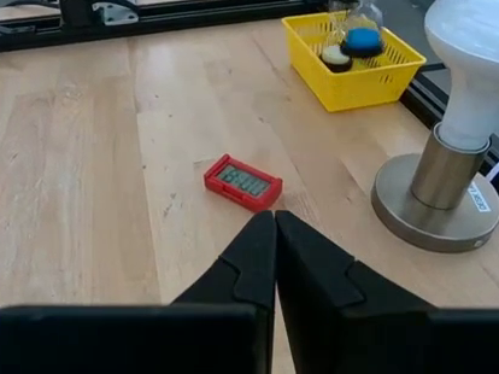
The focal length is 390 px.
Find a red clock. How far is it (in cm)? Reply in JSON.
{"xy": [234, 180], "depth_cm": 34.5}
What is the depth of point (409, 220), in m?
0.30
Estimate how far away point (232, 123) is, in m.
0.43
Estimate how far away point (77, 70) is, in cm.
51.7
